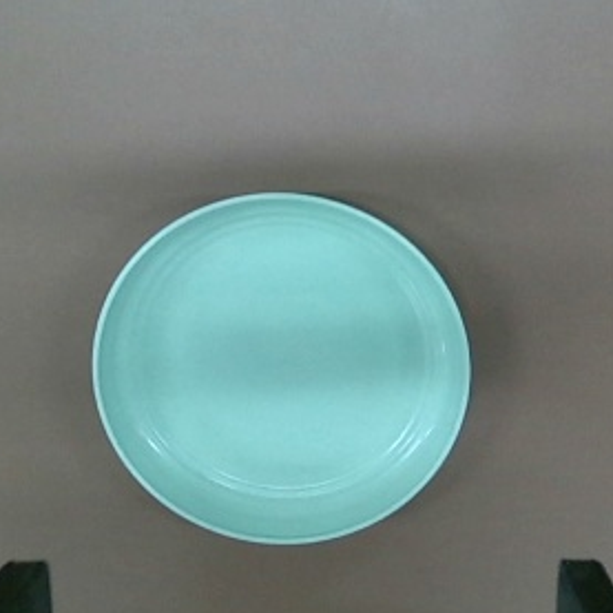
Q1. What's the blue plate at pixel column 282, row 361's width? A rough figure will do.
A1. The width across the blue plate at pixel column 282, row 361 works out to 197 mm.

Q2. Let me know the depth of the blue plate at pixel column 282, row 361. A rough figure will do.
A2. From where the picture was taken, the blue plate at pixel column 282, row 361 is about 474 mm away.

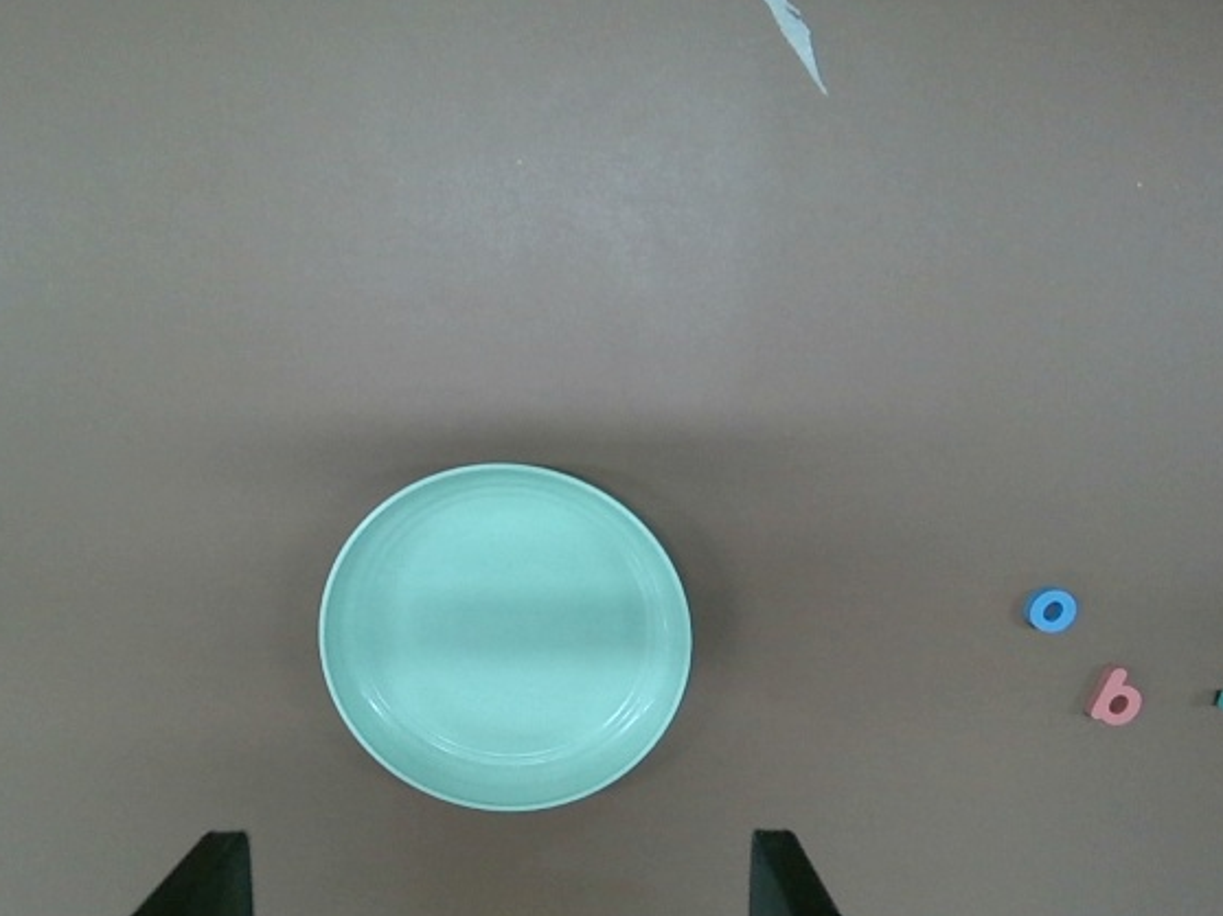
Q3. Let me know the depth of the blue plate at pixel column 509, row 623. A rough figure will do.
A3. From where the picture was taken, the blue plate at pixel column 509, row 623 is about 474 mm away.

